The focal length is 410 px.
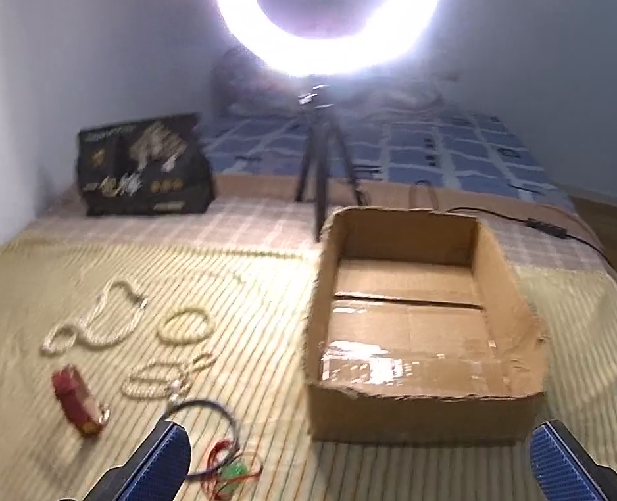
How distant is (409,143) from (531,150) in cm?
94.6

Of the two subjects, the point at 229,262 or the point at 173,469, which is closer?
the point at 173,469

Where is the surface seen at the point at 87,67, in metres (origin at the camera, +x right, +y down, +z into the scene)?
(-0.480, -0.403, 0.711)

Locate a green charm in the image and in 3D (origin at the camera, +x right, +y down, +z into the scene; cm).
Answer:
[231,472], at (-5.7, 15.0, 24.6)

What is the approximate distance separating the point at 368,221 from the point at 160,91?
840 millimetres

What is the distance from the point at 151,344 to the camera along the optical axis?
14.18 inches

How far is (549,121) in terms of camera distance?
1501 mm

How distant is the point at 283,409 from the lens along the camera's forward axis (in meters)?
0.292

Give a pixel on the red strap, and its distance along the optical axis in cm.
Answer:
(77,403), 24.8 cm

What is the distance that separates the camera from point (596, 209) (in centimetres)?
149.4

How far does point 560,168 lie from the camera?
1.588 m

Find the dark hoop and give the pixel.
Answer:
(201, 434)

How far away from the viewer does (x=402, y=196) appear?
0.650 metres

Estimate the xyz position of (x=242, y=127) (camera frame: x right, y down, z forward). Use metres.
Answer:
(-0.204, -0.373, 1.174)

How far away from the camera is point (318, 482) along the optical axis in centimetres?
23.7

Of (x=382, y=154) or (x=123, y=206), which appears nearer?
(x=123, y=206)

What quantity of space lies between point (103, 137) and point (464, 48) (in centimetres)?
146.2

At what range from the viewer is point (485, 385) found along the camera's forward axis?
0.291 metres

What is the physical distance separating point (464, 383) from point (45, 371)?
1.289 ft

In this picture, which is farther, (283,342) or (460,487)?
(283,342)
